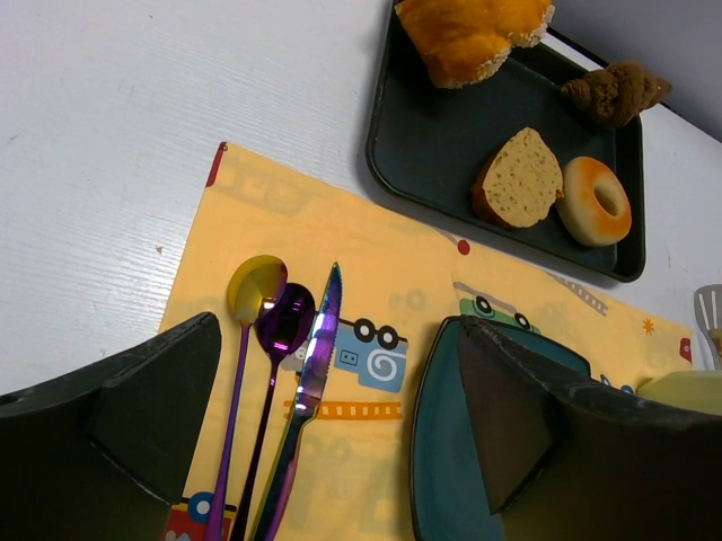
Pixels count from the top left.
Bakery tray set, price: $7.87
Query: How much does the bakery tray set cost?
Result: $7.87
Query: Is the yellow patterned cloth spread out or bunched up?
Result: The cloth is spread out flat.
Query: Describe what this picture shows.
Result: A gripper is held above a white table with a black tray of bread-like items, a yellow patterned mat, two spoons, a knife and a teal dish.
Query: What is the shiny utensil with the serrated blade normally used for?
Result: Cutting food
Query: From the camera, how far is the tray at (x=440, y=135) in meters? Number only.
Result: 0.420
